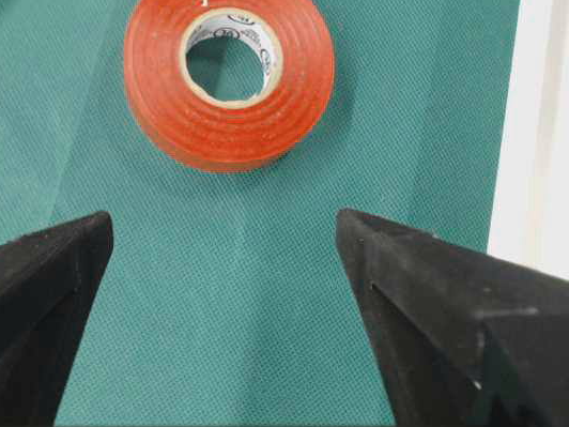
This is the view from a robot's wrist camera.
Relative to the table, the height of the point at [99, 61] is 0.0 in.
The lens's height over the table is 9.5 in.
